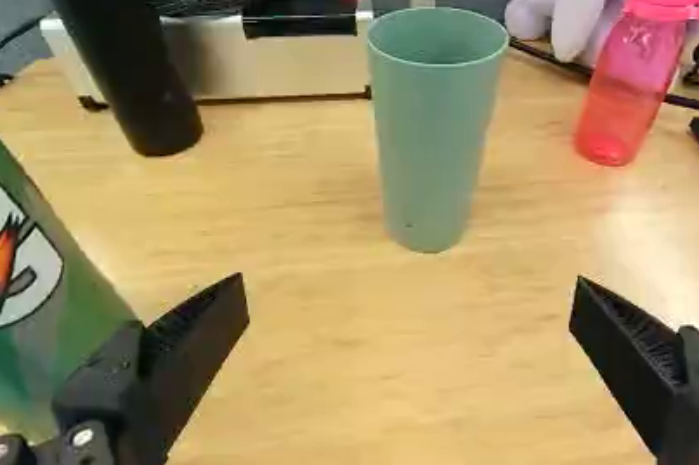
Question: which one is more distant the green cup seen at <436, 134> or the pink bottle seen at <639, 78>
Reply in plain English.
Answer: Comparing the pink bottle seen at <639, 78> and the green cup seen at <436, 134>, the more distant object is the pink bottle.

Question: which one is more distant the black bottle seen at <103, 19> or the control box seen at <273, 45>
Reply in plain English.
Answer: Comparing the control box seen at <273, 45> and the black bottle seen at <103, 19>, the more distant object is the control box.

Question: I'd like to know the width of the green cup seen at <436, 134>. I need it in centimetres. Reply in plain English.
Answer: From the image, the width of the green cup seen at <436, 134> is estimated at 7.4 centimetres.

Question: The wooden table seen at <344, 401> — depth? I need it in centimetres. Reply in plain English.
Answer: The wooden table seen at <344, 401> is at a depth of 25.7 centimetres.

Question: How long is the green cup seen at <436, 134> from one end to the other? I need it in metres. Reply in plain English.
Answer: Measured along its longest side, the green cup seen at <436, 134> is about 0.186 metres.

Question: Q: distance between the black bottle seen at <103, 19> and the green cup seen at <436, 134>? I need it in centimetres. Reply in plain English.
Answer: A string stretched from the black bottle seen at <103, 19> to the green cup seen at <436, 134> would measure 30.8 centimetres.

